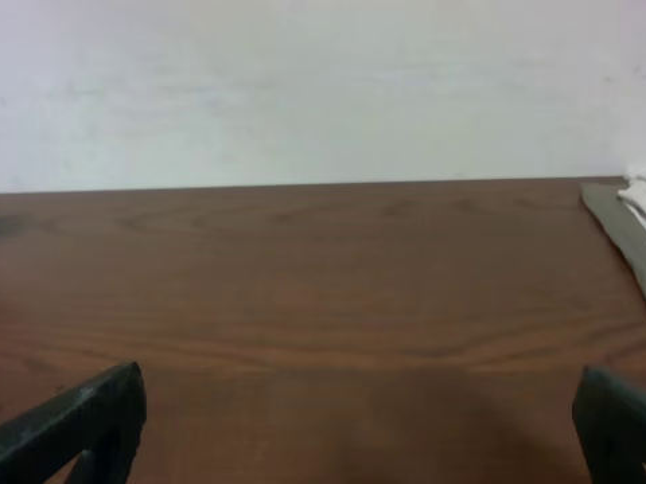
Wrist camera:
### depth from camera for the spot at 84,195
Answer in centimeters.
66.4

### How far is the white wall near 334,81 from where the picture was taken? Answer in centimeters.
55.5

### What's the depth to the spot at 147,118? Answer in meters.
0.613

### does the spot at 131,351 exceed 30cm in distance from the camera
Yes.

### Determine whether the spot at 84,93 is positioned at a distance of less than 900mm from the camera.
Yes.

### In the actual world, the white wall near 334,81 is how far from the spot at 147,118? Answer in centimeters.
26.2

